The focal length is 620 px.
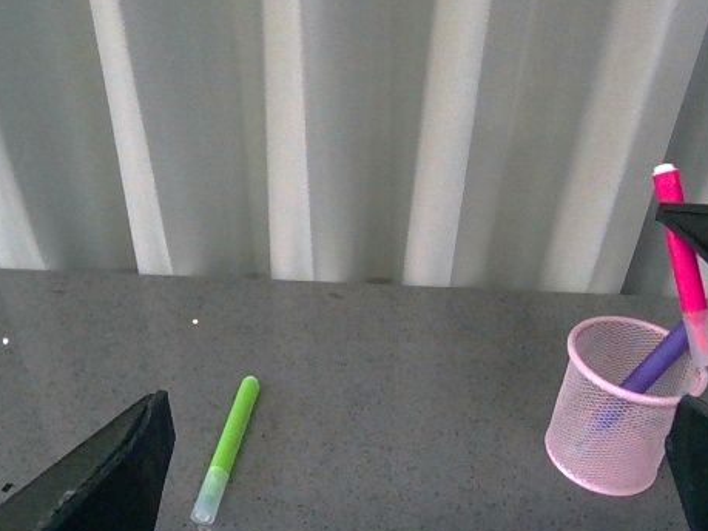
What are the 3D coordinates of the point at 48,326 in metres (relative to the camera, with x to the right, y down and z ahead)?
(-0.287, 0.057, 0.576)

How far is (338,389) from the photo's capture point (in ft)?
1.683

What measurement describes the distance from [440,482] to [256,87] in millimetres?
396

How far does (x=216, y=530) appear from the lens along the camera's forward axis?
1.269ft

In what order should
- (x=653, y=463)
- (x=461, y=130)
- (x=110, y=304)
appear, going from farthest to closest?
(x=110, y=304), (x=461, y=130), (x=653, y=463)

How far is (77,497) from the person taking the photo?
2.82 inches

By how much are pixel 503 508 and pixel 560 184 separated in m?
0.360

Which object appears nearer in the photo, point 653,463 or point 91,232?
point 653,463

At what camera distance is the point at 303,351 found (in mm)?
557

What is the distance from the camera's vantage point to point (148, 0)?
1.728 ft

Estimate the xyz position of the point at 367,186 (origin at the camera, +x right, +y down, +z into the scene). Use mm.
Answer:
(14, -81, 638)

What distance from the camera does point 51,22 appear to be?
57.0 centimetres

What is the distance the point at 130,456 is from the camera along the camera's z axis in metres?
0.082

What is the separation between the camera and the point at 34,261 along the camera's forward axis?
0.660 meters

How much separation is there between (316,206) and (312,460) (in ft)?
0.868

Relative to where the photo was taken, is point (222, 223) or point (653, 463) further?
point (222, 223)

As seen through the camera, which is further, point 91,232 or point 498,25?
point 91,232

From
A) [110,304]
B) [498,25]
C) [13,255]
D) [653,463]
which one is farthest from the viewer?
[13,255]

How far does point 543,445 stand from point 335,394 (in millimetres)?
169

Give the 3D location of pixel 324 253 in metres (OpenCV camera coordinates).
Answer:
(-0.031, -0.012, 0.651)

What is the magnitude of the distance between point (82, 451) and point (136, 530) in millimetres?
15

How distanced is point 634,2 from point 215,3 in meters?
0.365

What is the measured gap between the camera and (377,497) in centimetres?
41.5
